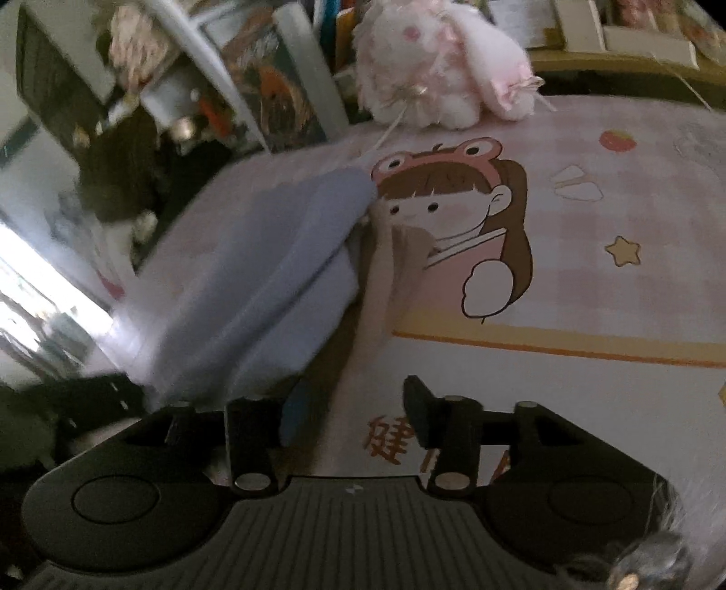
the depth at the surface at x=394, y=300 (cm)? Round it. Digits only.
22
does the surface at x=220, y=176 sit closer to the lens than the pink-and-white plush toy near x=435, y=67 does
No
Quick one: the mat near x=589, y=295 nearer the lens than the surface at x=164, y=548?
No
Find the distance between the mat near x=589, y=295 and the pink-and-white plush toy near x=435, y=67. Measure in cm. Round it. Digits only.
26
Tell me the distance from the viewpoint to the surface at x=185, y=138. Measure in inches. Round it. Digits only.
28
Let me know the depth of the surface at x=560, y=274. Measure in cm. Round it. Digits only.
17
